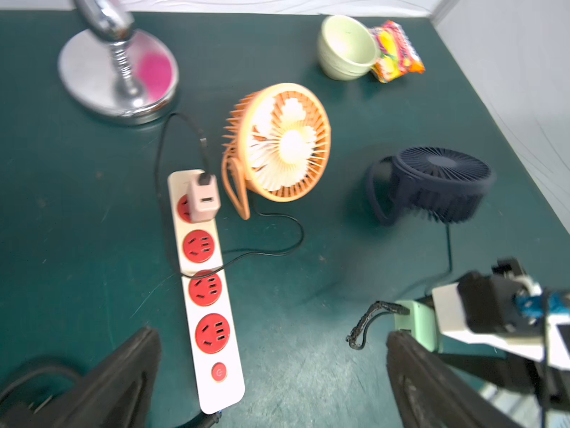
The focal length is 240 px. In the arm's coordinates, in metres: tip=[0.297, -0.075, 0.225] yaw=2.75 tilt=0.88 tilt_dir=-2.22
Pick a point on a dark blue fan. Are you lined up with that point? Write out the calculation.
Dark blue fan: pixel (440, 183)
Going straight down, the gripper lands at: (224, 321)
Error right in the image ~ 0.264 m
Error up in the image ~ 0.154 m
Image right, in the arm's axes = (cos(yaw), sin(yaw)) = (cos(2.75), sin(2.75)) = (-0.924, 0.382)
Image up, in the arm's axes = (-sin(yaw), cos(yaw)) = (-0.382, -0.924)
Move = error right * image right + error up * image up = 0.264 * (-0.924, 0.382) + 0.154 * (-0.382, -0.924) = (-0.303, -0.041) m
Target = tip + move = (0.297, -0.075) + (-0.303, -0.041) = (-0.006, -0.116) m
Length of the move = sqrt((-0.303)**2 + (-0.041)**2) = 0.306 m
Lined up (within 0.02 m)? 0.306 >= 0.02, so no
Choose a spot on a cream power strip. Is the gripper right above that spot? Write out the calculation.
Cream power strip: pixel (219, 375)
Going straight down, the gripper lands at: (224, 321)
Error right in the image ~ -0.002 m
Error up in the image ~ -0.046 m
Image right, in the arm's axes = (cos(yaw), sin(yaw)) = (cos(2.75), sin(2.75)) = (-0.924, 0.382)
Image up, in the arm's axes = (-sin(yaw), cos(yaw)) = (-0.382, -0.924)
Move = error right * image right + error up * image up = -0.002 * (-0.924, 0.382) + (-0.046) * (-0.382, -0.924) = (0.019, 0.042) m
Target = tip + move = (0.297, -0.075) + (0.019, 0.042) = (0.316, -0.033) m
Length of the move = sqrt(0.019**2 + 0.042**2) = 0.046 m
Lined up (within 0.02 m)? 0.046 >= 0.02, so no
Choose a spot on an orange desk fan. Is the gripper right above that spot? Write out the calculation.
Orange desk fan: pixel (276, 155)
Going straight down, the gripper lands at: (224, 321)
Error right in the image ~ 0.041 m
Error up in the image ~ 0.165 m
Image right, in the arm's axes = (cos(yaw), sin(yaw)) = (cos(2.75), sin(2.75)) = (-0.924, 0.382)
Image up, in the arm's axes = (-sin(yaw), cos(yaw)) = (-0.382, -0.924)
Move = error right * image right + error up * image up = 0.041 * (-0.924, 0.382) + 0.165 * (-0.382, -0.924) = (-0.101, -0.137) m
Target = tip + move = (0.297, -0.075) + (-0.101, -0.137) = (0.196, -0.212) m
Length of the move = sqrt((-0.101)**2 + (-0.137)**2) = 0.170 m
Lined up (within 0.02 m)? 0.170 >= 0.02, so no
